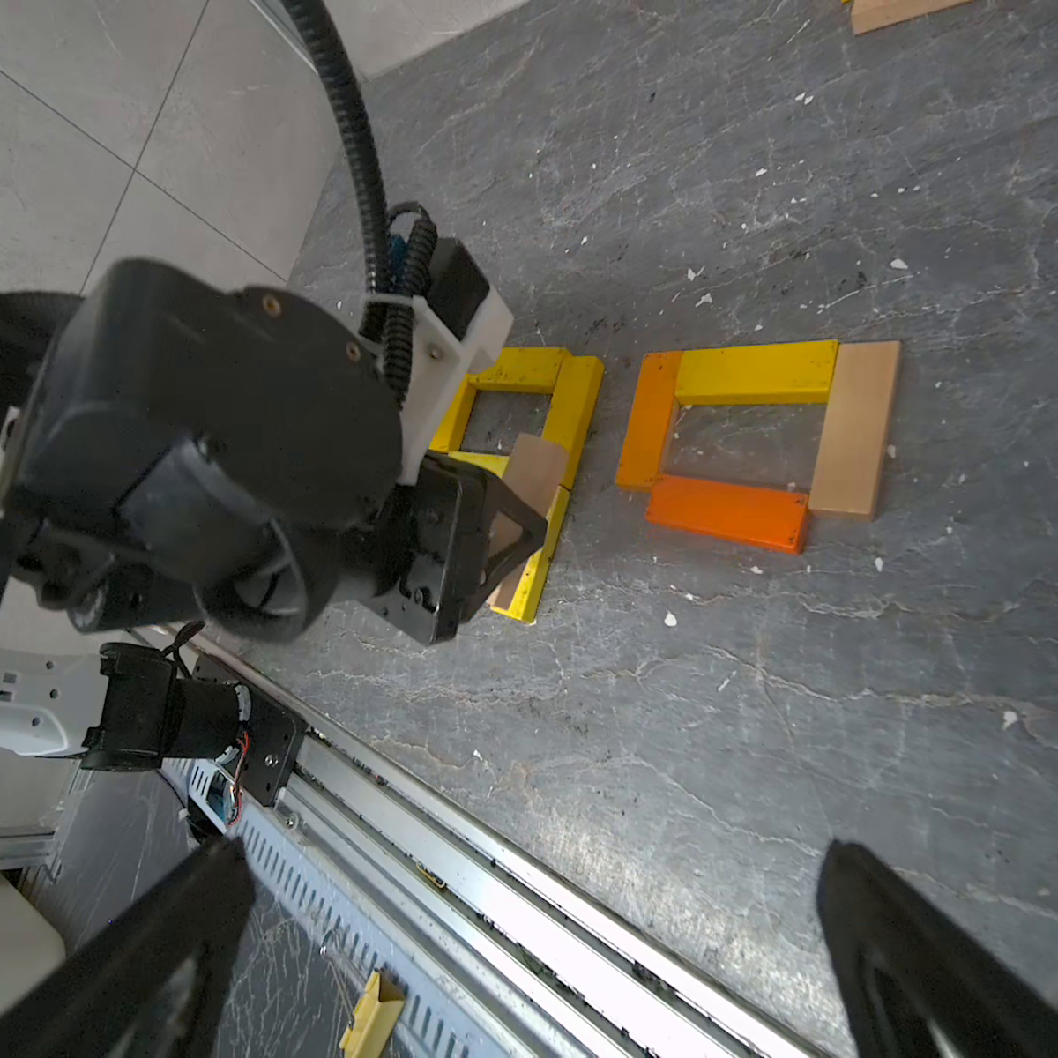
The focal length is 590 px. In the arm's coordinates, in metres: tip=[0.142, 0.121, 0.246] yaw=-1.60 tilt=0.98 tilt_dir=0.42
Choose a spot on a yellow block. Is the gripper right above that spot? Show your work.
Yellow block: pixel (751, 372)
Spot straight below the gripper: (817, 818)
Gap right in the image ~ 0.002 m
Gap up in the image ~ 0.223 m
Image right, in the arm's axes = (cos(yaw), sin(yaw)) = (cos(-1.60), sin(-1.60)) = (-0.029, -1.000)
Image up, in the arm's axes = (-sin(yaw), cos(yaw)) = (1.000, -0.029)
Move = gap right * image right + gap up * image up = 0.002 * (-0.029, -1.000) + 0.223 * (1.000, -0.029) = (0.223, -0.008) m
Goal = tip + move = (0.142, 0.121) + (0.223, -0.008) = (0.365, 0.113) m
Distance to move = sqrt(0.223**2 + (-0.008)**2) = 0.223 m
Lined up (within 0.02 m)? 0.223 >= 0.02, so no
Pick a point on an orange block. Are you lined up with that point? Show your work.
Orange block: pixel (733, 512)
Spot straight below the gripper: (817, 818)
Gap right in the image ~ -0.018 m
Gap up in the image ~ 0.145 m
Image right, in the arm's axes = (cos(yaw), sin(yaw)) = (cos(-1.60), sin(-1.60)) = (-0.029, -1.000)
Image up, in the arm's axes = (-sin(yaw), cos(yaw)) = (1.000, -0.029)
Move = gap right * image right + gap up * image up = -0.018 * (-0.029, -1.000) + 0.145 * (1.000, -0.029) = (0.146, 0.014) m
Goal = tip + move = (0.142, 0.121) + (0.146, 0.014) = (0.288, 0.135) m
Distance to move = sqrt(0.146**2 + 0.014**2) = 0.147 m
Lined up (within 0.02 m)? 0.147 >= 0.02, so no
